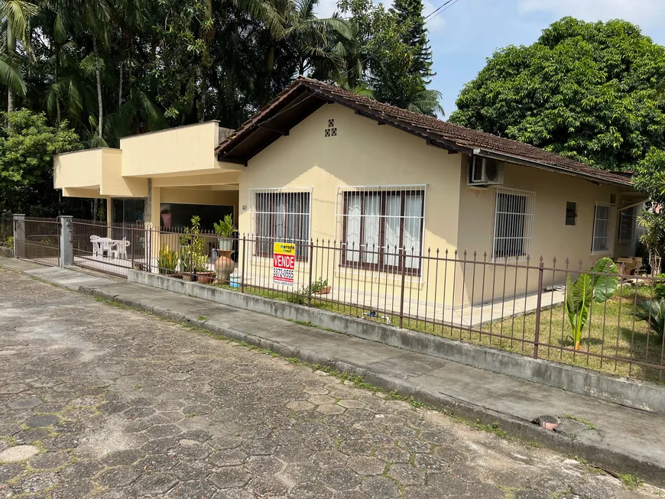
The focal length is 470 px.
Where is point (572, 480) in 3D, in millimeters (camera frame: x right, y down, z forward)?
(1757, 1687, 3400)

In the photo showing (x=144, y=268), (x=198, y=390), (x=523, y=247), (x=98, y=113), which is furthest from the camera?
(x=98, y=113)

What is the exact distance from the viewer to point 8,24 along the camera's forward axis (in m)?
16.3

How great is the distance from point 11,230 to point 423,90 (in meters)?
21.1

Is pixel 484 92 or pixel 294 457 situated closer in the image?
pixel 294 457

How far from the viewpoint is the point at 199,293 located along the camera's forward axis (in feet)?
31.1

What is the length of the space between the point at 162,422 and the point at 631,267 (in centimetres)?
1318

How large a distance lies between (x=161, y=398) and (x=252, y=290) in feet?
15.5

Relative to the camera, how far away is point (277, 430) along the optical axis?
3.97 m

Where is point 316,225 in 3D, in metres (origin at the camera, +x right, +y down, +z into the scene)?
(-0.34, -0.52, 9.97)

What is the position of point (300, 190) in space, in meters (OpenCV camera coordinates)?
(-0.72, -1.30, 10.28)

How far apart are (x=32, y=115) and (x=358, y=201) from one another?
45.7 ft

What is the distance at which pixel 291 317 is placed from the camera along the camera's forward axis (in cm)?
768

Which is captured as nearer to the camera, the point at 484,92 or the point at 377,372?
the point at 377,372

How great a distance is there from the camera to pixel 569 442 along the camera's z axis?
378 cm

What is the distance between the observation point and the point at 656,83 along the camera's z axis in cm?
1559

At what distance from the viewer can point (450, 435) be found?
159 inches

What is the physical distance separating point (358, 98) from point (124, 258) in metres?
7.36

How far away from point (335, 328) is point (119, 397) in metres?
3.26

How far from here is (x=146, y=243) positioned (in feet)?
37.0

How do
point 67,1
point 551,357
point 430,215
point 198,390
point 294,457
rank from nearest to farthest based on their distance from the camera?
point 294,457 → point 198,390 → point 551,357 → point 430,215 → point 67,1

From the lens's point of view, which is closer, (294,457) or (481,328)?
(294,457)

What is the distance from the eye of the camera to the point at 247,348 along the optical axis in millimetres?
6480
